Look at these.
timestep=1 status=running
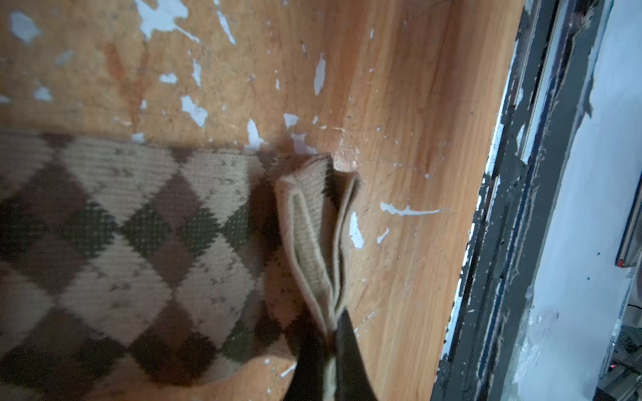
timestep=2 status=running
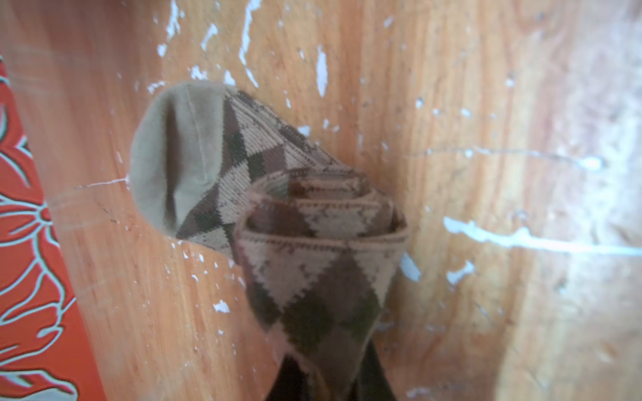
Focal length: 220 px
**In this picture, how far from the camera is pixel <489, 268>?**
Depth: 74 millimetres.

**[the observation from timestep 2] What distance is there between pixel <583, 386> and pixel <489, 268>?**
Around 40 millimetres.

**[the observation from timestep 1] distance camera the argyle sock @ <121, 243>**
72 millimetres, roughly.

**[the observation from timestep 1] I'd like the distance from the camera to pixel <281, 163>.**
Its depth is about 95 millimetres.

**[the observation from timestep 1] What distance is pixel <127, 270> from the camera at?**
Depth: 74 millimetres.

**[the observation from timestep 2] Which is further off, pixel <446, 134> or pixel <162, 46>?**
My answer is pixel <162, 46>.

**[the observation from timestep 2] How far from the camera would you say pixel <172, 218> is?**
It's about 140 millimetres away.

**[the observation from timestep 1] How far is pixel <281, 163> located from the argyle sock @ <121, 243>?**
I get 58 millimetres.

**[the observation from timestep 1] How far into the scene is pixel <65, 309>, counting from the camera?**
Looks like 68 millimetres.

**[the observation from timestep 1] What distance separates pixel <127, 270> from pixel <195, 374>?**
Just about 50 millimetres.

